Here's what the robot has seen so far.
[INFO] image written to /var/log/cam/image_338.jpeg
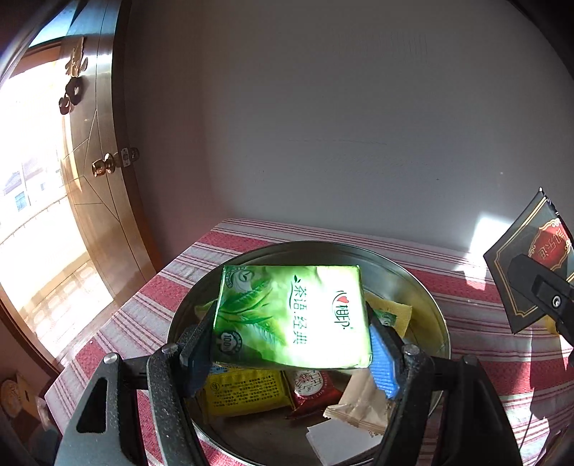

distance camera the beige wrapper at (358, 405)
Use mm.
130
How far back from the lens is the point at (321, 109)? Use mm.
360
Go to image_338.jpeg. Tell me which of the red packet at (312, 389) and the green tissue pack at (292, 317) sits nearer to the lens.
green tissue pack
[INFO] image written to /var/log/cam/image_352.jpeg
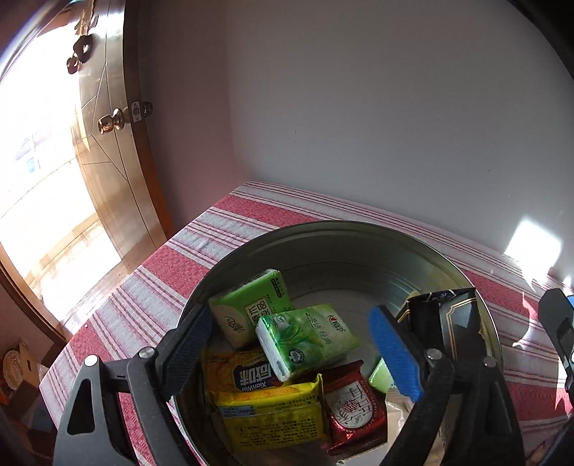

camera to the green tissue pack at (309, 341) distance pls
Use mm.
154
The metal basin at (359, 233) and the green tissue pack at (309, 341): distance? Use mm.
132
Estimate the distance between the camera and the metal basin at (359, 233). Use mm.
234
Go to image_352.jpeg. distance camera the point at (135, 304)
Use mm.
227
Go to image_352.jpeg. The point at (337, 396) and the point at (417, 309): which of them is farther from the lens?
point at (337, 396)
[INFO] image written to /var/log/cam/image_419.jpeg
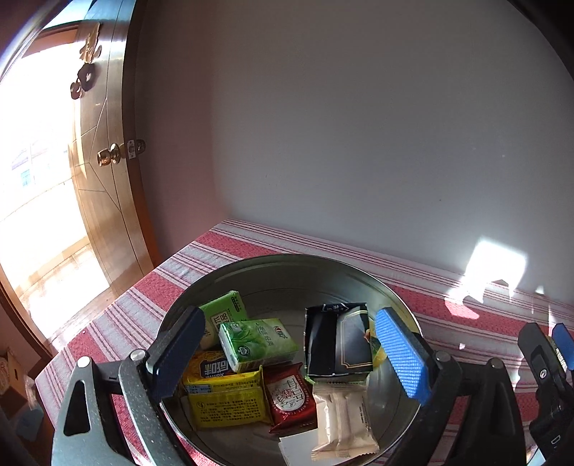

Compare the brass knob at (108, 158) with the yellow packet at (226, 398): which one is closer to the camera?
yellow packet
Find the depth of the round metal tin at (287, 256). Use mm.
300
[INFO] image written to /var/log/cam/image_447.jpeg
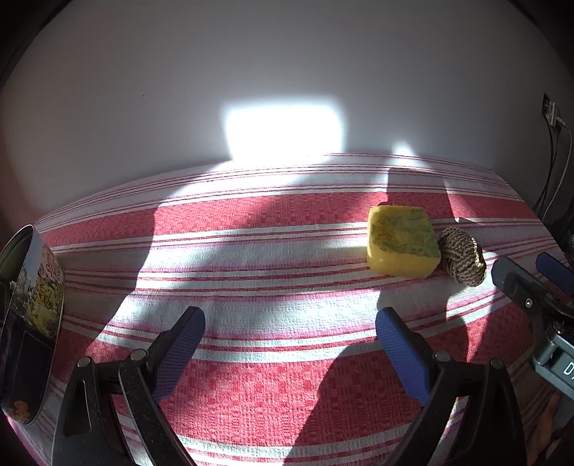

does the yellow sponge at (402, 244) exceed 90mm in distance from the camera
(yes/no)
yes
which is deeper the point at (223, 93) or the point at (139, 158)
point at (139, 158)
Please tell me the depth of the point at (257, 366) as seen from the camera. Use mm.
117
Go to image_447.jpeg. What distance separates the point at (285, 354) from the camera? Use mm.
122
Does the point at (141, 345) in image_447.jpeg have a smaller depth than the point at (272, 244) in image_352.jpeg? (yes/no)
yes
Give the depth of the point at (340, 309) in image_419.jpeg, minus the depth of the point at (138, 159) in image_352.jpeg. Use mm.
-280
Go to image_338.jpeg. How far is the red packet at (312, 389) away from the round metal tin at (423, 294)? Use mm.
150
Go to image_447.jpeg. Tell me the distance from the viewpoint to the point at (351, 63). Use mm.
215
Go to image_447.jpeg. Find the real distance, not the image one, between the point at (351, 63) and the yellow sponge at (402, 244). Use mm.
259
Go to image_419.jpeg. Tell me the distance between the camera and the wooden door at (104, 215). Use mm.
663
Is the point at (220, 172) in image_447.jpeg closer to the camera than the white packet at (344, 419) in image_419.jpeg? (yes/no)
no
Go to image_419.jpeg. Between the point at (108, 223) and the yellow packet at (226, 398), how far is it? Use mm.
886
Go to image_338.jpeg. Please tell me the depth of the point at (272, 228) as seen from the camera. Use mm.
493
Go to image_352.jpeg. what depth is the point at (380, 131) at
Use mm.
313
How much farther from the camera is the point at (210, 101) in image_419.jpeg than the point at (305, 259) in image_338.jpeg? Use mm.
130
